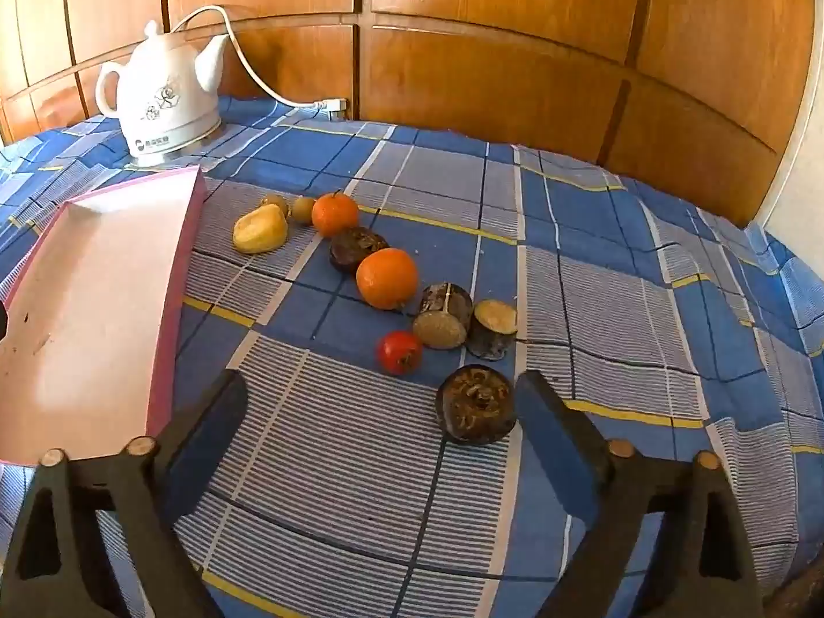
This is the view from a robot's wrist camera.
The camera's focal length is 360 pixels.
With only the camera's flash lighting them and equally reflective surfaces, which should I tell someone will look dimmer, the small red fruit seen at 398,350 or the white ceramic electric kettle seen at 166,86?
The white ceramic electric kettle.
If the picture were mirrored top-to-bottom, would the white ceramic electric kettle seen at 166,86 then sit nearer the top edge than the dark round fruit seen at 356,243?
No.
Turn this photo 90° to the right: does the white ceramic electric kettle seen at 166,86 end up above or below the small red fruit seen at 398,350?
Above.
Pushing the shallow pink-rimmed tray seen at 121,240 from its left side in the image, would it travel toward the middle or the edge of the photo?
The middle.
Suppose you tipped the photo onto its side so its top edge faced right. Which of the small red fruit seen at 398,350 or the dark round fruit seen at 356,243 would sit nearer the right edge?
The dark round fruit.
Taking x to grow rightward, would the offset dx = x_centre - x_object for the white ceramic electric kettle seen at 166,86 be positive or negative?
Positive.
